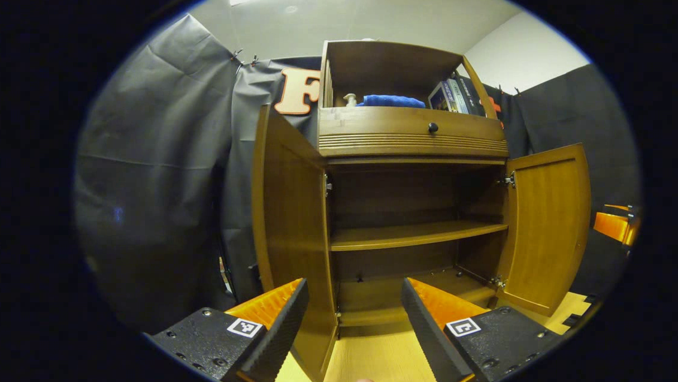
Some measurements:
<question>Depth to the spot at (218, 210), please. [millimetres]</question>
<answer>Maybe 601 mm.</answer>
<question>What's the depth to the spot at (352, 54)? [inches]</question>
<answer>About 23.1 in.</answer>
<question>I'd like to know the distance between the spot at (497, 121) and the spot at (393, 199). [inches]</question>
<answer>approx 21.7 in</answer>
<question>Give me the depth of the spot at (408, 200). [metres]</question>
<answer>It's about 0.782 m away.</answer>
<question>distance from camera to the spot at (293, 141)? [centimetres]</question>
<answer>Maybe 24.0 cm.</answer>
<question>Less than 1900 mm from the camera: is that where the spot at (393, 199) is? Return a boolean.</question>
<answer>True</answer>
